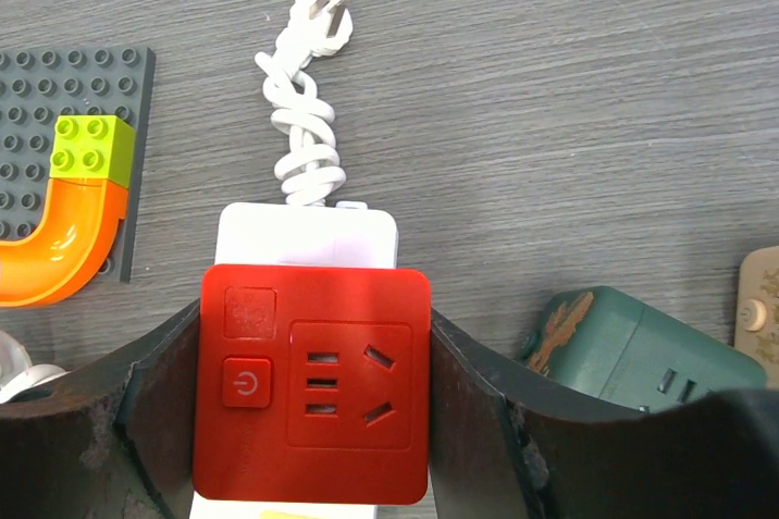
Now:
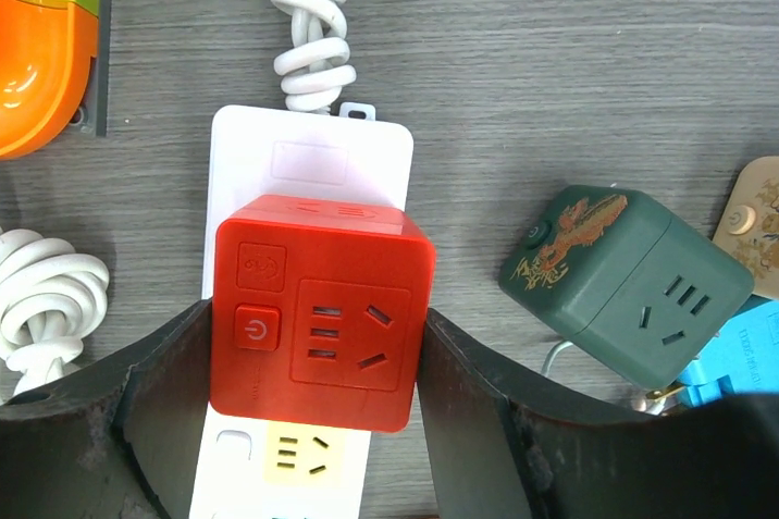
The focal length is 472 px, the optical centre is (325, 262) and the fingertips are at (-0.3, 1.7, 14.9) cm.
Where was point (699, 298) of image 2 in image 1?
[703, 394]
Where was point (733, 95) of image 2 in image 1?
[705, 196]
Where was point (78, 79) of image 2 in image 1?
[106, 236]
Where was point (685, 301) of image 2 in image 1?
[688, 398]
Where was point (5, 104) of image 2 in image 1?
[51, 259]
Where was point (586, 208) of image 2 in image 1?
[565, 310]
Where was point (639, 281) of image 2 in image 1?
[625, 377]
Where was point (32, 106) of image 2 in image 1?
[70, 258]
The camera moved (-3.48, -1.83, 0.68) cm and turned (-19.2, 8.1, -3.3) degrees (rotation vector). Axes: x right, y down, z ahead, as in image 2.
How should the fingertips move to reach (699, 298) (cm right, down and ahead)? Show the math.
Match in image 1: (703, 394)
Lens distortion: small
With the camera's turn undone = (703, 394) rotated by (19.2, -8.1, 3.3) degrees = (589, 245)
Parallax in x = 589 - 699 = -110 px
Pixels from centre = 589 - 325 = 264 px
Depth = (focal length * move right - pixels from centre * move ahead) / parallax = (472 * (-3.48) - 264 * 0.68) / (-110) = (-1642.56 - 179.52) / (-110) = -1822.08 / (-110) = 16.6 cm
Right of the camera = (x - centre x) * depth / focal length = (699 - 325) * 16.6 / 472 = 13.2 cm
Down from the camera = (y - centre y) * depth / focal length = (298 - 262) * 16.6 / 472 = 1.3 cm
Offset = (right, down, depth) - fingertips = (13.2, 1.3, 16.6) - (-0.3, 1.7, 14.9) = (13.5, -0.4, 1.7) cm
Between the fingers? no
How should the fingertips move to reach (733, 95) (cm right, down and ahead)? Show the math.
Match in image 1: (705, 196)
Lens distortion: small
With the camera's turn undone = (705, 196) rotated by (19.2, -8.1, 3.3) degrees = (643, 57)
Parallax in x = 643 - 733 = -90 px
Pixels from centre = 643 - 325 = 318 px
Depth = (focal length * move right - pixels from centre * move ahead) / parallax = (472 * (-3.48) - 318 * 0.68) / (-90) = (-1642.56 - 216.24) / (-90) = -1858.8 / (-90) = 20.7 cm
Right of the camera ~ 18.1 cm
Down from the camera ~ -7.4 cm
Offset = (right, down, depth) - fingertips = (18.1, -7.4, 20.7) - (-0.3, 1.7, 14.9) = (18.4, -9.1, 5.8) cm
Between the fingers? no
